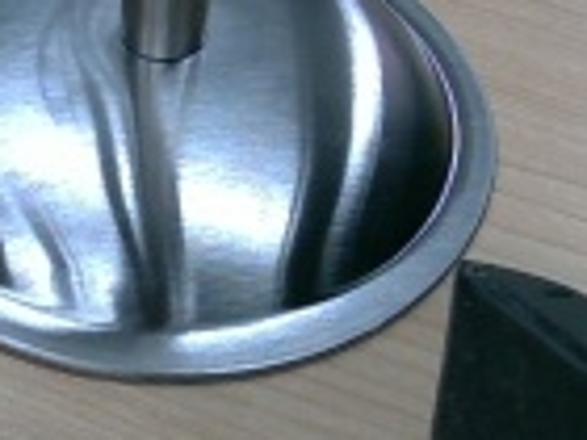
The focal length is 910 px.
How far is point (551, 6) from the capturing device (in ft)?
0.827

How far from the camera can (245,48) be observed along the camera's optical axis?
0.685ft

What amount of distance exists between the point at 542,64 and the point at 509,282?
0.149 metres

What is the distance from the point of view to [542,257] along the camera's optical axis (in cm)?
19.8

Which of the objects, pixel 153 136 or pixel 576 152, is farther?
pixel 576 152

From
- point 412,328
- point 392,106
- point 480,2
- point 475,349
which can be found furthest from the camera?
point 480,2

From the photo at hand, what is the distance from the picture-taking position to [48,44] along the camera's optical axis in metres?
0.203

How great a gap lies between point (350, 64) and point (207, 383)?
0.084 metres

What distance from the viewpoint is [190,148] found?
0.189 m

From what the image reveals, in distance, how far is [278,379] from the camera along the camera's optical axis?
0.168 meters

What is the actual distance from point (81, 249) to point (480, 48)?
116 mm

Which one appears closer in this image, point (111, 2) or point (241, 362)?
point (241, 362)

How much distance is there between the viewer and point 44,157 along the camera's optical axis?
183 mm

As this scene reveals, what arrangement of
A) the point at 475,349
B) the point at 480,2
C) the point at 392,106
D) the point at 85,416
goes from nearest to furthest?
1. the point at 475,349
2. the point at 85,416
3. the point at 392,106
4. the point at 480,2

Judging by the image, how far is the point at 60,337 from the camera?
16.2 cm

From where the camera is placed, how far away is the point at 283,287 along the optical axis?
176 millimetres

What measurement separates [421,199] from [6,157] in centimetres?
8.4

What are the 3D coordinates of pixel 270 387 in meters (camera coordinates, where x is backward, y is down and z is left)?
(-0.167, 0.030, 0.005)

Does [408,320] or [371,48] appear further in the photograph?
[371,48]

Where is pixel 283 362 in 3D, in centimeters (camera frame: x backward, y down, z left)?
(-16.7, 2.6, 0.2)

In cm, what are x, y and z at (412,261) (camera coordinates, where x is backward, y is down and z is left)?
(-18.5, 0.8, -2.2)

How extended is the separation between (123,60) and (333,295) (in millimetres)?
70

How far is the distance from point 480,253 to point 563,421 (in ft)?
0.362
